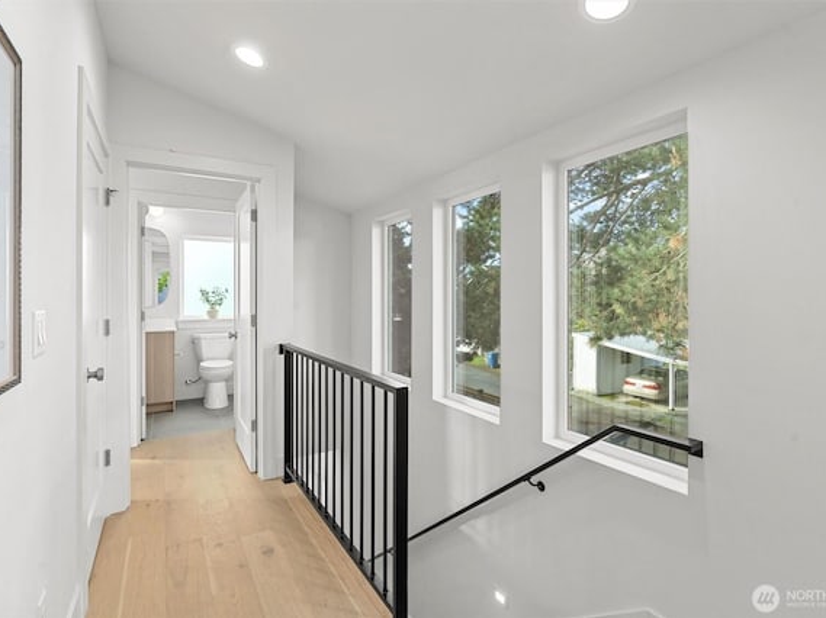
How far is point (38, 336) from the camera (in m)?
1.25
